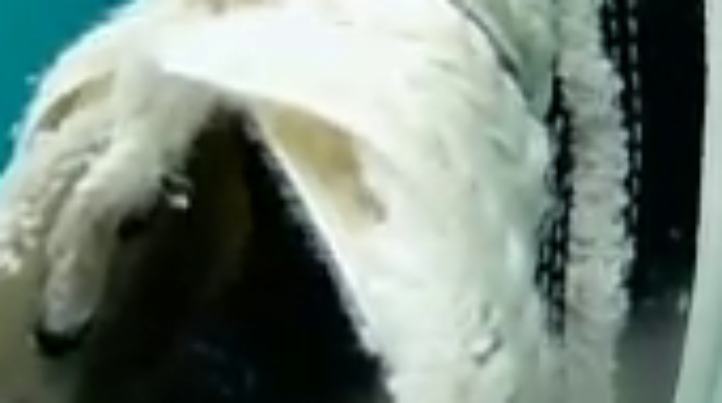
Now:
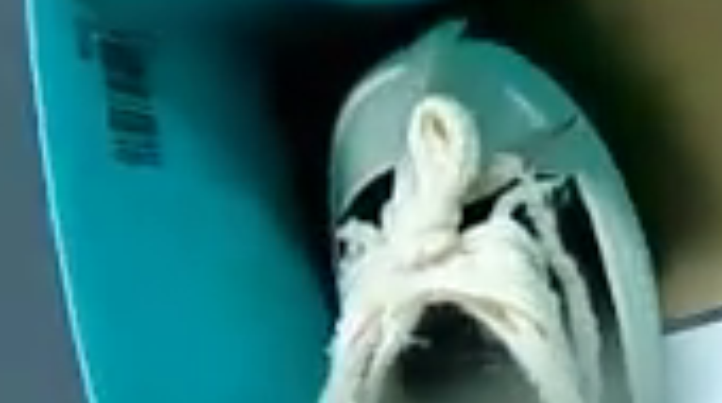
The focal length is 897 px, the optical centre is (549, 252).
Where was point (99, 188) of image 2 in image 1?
out of view
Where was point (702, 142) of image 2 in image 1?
out of view
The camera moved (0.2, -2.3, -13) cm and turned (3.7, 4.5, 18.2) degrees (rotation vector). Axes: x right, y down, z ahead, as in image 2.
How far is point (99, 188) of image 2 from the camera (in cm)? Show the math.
Same point in image 1: out of view, so can't triangulate
Depth: about 20.7 cm
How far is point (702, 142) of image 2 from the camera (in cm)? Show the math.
Same point in image 1: out of view, so can't triangulate
Depth: about 31.0 cm
